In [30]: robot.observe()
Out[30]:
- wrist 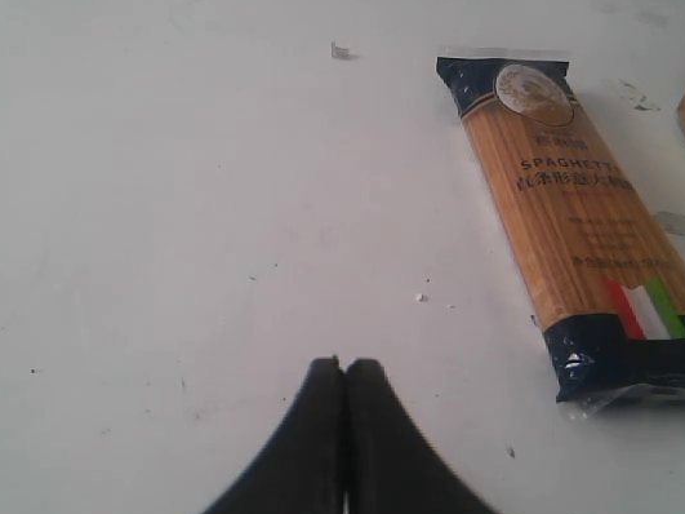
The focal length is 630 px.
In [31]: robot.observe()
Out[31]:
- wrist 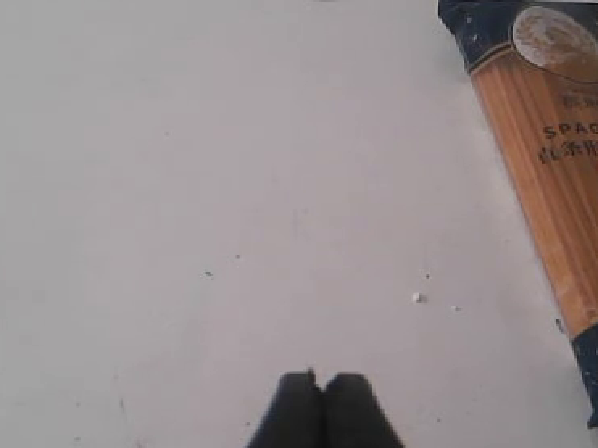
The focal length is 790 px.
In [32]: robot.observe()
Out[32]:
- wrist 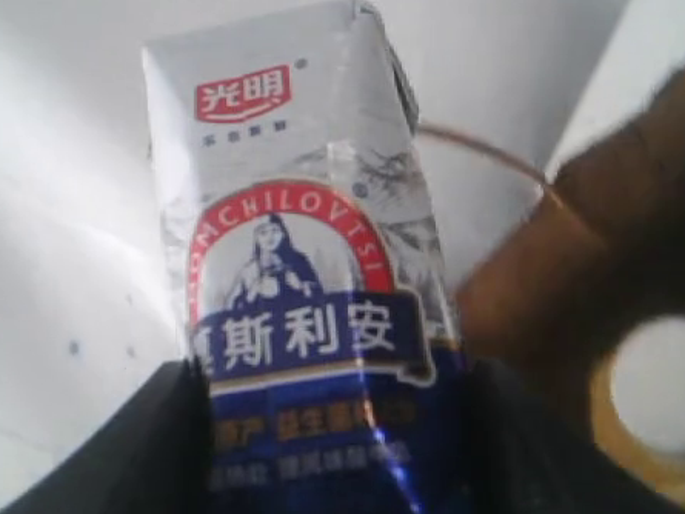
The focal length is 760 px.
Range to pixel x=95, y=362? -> 57.0cm
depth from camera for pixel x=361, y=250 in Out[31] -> 37.4cm
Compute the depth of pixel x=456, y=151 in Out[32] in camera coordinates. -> 71.4cm
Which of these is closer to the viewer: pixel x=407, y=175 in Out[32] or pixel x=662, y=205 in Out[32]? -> pixel x=407, y=175 in Out[32]
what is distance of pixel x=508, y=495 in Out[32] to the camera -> 9.9cm
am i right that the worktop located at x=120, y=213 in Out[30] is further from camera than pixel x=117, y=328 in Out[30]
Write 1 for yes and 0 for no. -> 1
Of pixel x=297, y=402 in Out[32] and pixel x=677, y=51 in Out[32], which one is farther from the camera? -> pixel x=677, y=51 in Out[32]
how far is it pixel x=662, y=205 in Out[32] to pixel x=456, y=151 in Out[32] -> 39.4cm
